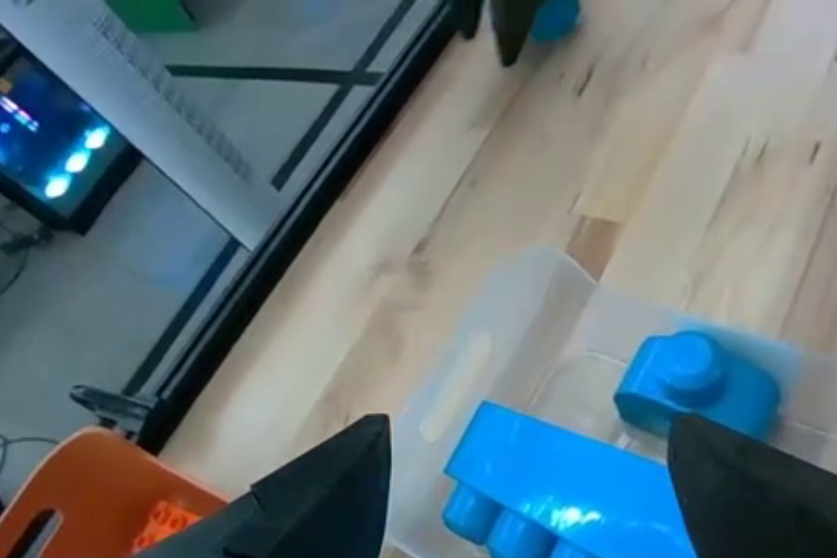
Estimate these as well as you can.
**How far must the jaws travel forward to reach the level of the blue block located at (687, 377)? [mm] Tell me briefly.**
The blue block located at (687, 377): 119 mm.

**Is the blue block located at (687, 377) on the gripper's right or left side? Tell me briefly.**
The blue block located at (687, 377)? right.

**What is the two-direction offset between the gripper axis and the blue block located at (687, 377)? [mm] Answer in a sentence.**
You'd move 73 mm right and 39 mm down.

